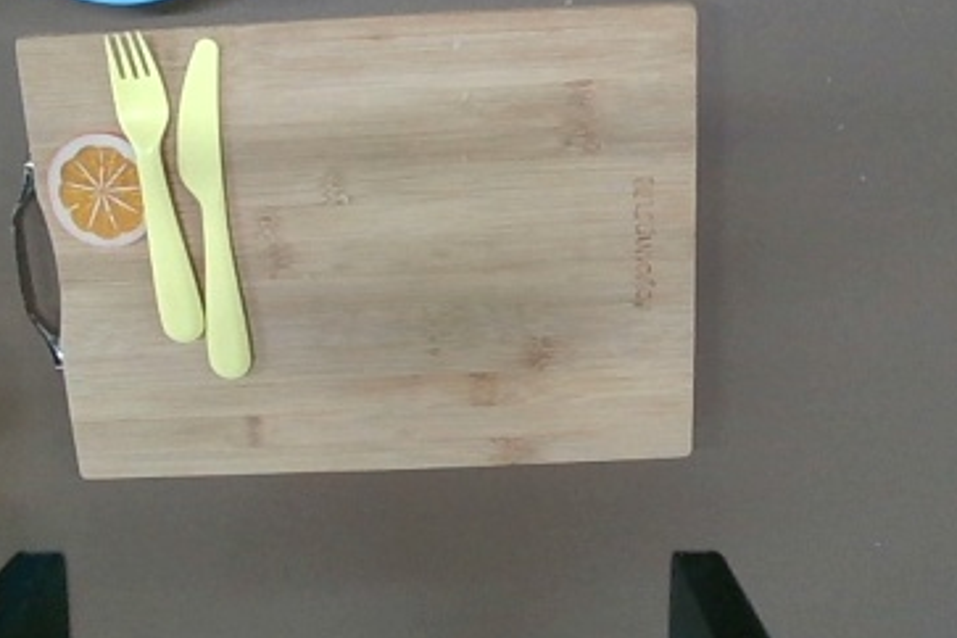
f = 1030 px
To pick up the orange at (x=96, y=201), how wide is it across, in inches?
About 2 inches.
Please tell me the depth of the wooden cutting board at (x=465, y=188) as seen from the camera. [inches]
About 20 inches.
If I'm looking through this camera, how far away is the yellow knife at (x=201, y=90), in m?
About 0.50 meters.
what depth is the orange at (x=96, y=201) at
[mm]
About 509 millimeters.
